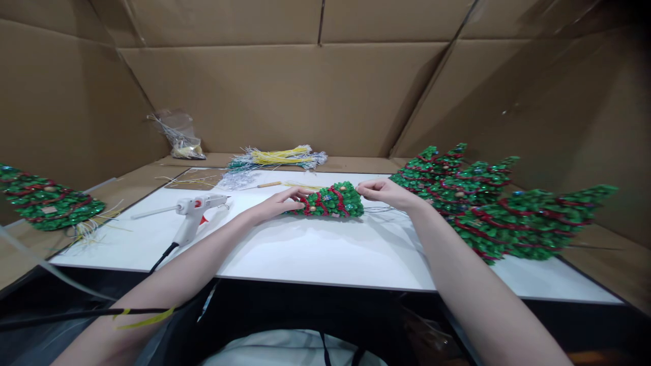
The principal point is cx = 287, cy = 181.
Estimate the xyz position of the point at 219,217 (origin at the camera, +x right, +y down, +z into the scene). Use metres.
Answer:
(-0.151, 0.106, 0.356)

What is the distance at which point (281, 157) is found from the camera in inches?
22.63

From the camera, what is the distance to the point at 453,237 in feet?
0.751

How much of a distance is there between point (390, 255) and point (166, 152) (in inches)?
34.35

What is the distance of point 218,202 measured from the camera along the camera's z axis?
13.24 inches

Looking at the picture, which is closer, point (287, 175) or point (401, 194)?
point (401, 194)

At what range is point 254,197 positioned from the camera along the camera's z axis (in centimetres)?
42.8

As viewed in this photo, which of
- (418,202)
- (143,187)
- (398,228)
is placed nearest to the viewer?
(418,202)

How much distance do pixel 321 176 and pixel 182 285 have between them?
455mm

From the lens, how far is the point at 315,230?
0.323 meters

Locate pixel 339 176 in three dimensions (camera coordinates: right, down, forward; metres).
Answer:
(0.176, -0.023, 0.531)

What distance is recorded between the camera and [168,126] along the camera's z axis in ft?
2.078

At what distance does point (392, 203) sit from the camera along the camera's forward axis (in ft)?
0.932

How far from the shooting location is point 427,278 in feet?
0.784

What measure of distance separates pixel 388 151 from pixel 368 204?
1.343 feet

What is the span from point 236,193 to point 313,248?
269 mm

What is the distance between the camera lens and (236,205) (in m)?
0.394

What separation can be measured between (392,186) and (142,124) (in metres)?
0.829

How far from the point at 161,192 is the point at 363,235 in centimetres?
52.9

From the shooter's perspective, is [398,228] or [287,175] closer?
[398,228]

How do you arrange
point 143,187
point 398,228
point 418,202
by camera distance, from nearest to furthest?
point 418,202, point 398,228, point 143,187

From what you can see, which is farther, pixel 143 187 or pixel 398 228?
pixel 143 187

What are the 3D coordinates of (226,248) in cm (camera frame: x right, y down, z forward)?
(-9.6, 14.0, 25.3)
